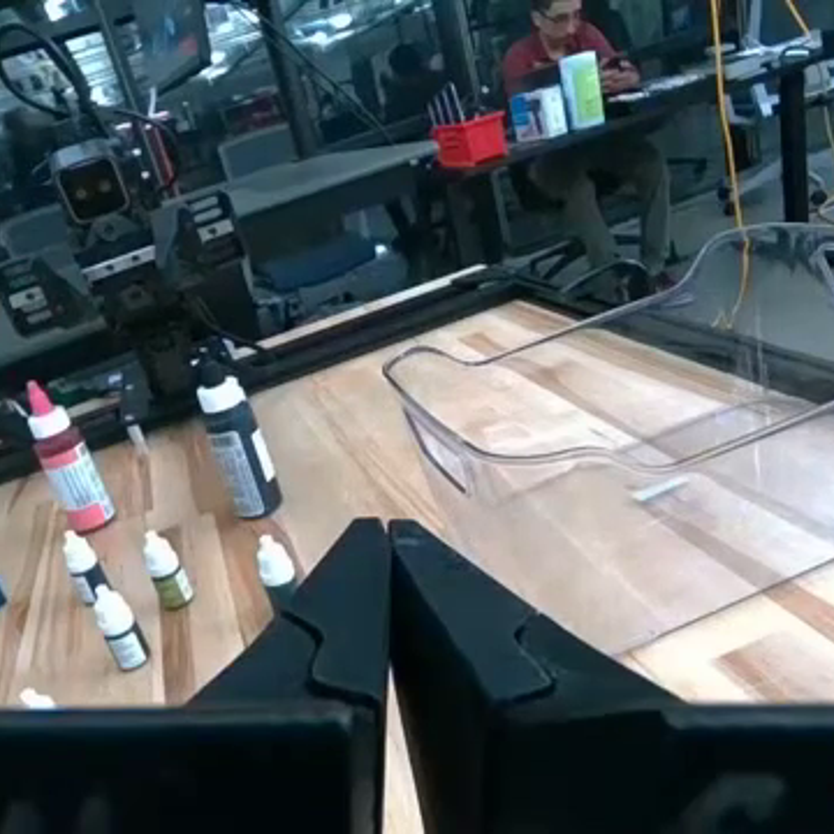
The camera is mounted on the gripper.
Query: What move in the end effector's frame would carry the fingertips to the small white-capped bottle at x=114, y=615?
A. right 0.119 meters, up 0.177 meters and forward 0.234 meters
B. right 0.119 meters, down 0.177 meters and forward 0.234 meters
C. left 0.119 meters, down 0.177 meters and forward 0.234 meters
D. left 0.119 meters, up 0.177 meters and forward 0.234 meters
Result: C
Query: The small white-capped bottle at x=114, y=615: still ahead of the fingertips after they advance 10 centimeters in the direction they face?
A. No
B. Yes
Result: B
